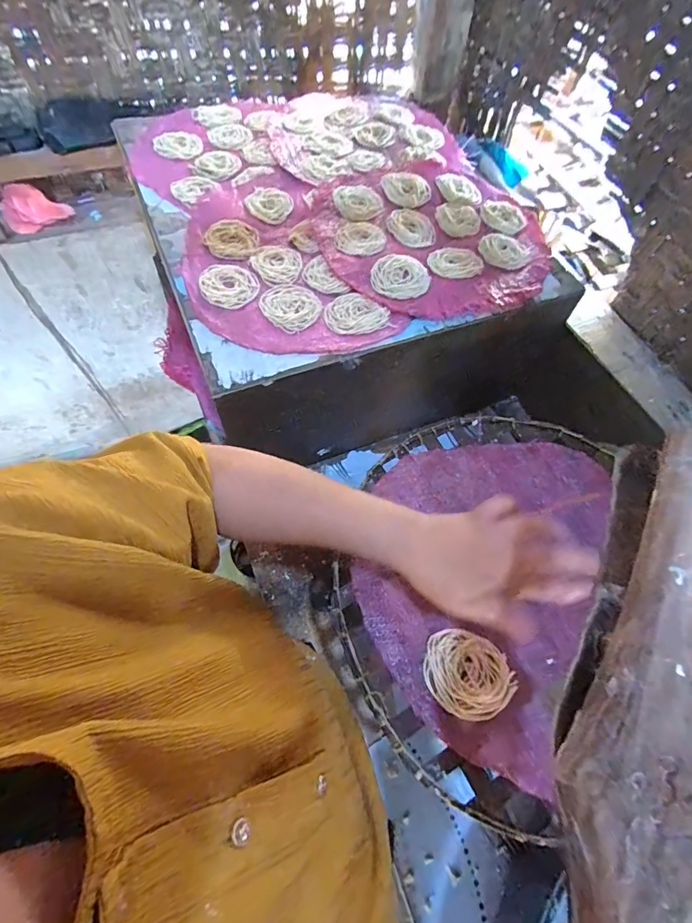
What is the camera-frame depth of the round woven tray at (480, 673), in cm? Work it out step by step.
Edge pixels: (513, 416), (447, 807)
True size across the line of sight ~ 38.6 cm
Size in pixels = sqrt((513 - 447)**2 + (807 - 416)**2) = 397 px
Focal length ~ 430 px
Depth = focal length * true size / size in pixels = 430 * 38.6 / 397 = 41.8 cm
